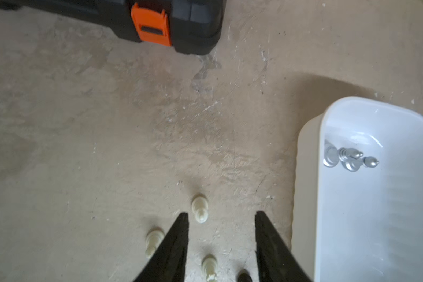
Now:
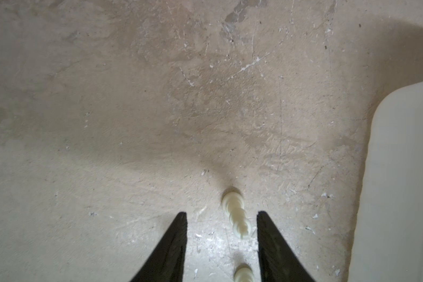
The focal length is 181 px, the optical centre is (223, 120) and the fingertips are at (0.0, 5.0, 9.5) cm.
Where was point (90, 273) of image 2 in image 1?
[88, 266]
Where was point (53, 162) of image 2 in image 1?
[68, 179]
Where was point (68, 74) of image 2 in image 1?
[84, 116]
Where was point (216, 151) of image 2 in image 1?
[188, 167]
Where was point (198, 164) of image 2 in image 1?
[174, 177]
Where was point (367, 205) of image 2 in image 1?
[296, 201]
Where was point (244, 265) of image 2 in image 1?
[209, 255]
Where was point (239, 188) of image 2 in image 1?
[204, 194]
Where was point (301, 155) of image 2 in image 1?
[250, 167]
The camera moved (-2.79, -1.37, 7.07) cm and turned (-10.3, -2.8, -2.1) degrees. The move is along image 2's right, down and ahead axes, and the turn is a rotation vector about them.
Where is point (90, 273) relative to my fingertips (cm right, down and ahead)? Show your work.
In image 1: (88, 266)
Lens distortion: small
Corrected for the turn = (88, 266) rotated by (10.3, 2.8, 2.1) degrees = (111, 211)
Shift in y = 211 - 273 = -62 px
Pixels from centre = 211 - 120 = 91 px
Depth = (focal length · move down - pixels from centre · move ahead) / shift = (181 · (-1.37) - 91 · 7.07) / (-62) = (-247.97 - 643.37) / (-62) = -891.34 / (-62) = 14.4 cm
Right of the camera ≈ -10.7 cm
Down from the camera ≈ 11.5 cm
Offset = (right, down, depth) - fingertips = (-10.7, 11.5, 14.4) - (0.0, 5.0, 9.5) = (-10.7, 6.5, 4.9) cm
If I closed now, would that point be between the fingertips? no
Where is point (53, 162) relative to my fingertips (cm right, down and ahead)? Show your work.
In image 1: (68, 179)
Lens distortion: small
Corrected for the turn = (68, 179) rotated by (10.3, 2.8, 2.1) degrees = (87, 138)
Shift in x = 87 - 53 = 34 px
Pixels from centre = 87 - 223 = -136 px
Depth = (focal length · move right - pixels from centre · move ahead) / shift = (181 · (-2.79) - (-136) · 7.07) / 34 = (-504.99 - (-961.52)) / 34 = 456.53 / 34 = 13.4 cm
Right of the camera ≈ -12.7 cm
Down from the camera ≈ 2.9 cm
Offset = (right, down, depth) - fingertips = (-12.7, 2.9, 13.4) - (0.0, 5.0, 9.5) = (-12.7, -2.1, 3.9) cm
If I closed now, would that point be between the fingertips? no
